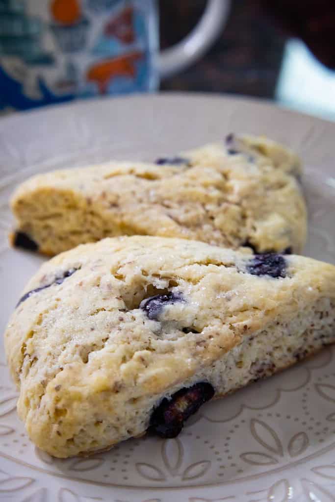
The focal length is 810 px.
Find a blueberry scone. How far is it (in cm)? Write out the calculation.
Pixel: (170, 199)
Edge pixels: (13, 211), (300, 191)
Size in pixels = sqrt((300 - 13)^2 + (211 - 191)^2) = 288 px
True size: about 9.1 cm
Depth = focal length * true size / size in pixels = 810 * 9.1 / 288 = 25.6 cm
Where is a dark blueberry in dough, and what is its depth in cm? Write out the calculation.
Pixel: (179, 409)
Edge pixels: (152, 431), (210, 383)
Size in pixels = sqrt((210 - 152)^2 + (431 - 383)^2) = 75 px
True size: about 1.9 cm
Depth = focal length * true size / size in pixels = 810 * 1.9 / 75 = 20.5 cm
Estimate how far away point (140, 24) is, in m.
0.33
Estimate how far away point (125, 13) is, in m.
0.32
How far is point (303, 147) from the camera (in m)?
0.31
